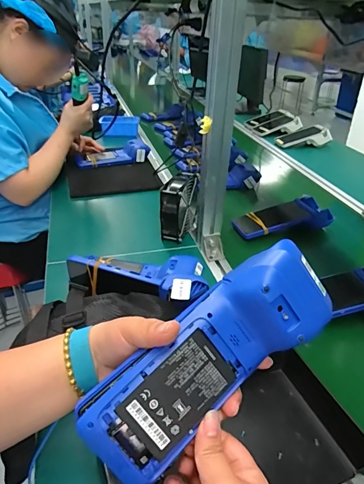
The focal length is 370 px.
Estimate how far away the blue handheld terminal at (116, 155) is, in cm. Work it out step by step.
Opposite edges: (74, 157), (149, 149)
Real size ~ 23.1 cm
Size in the image = sqrt((149 - 74)**2 + (157 - 149)**2) = 75 px
Distance from the camera = focal length * real size / size in the image = 370 * 23.1 / 75 = 114.0 cm
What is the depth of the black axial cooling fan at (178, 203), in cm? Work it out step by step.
Opposite edges: (182, 172), (176, 242)
Real size ~ 14.9 cm
Size in the image = sqrt((182 - 176)**2 + (242 - 172)**2) = 70 px
Distance from the camera = focal length * real size / size in the image = 370 * 14.9 / 70 = 78.8 cm
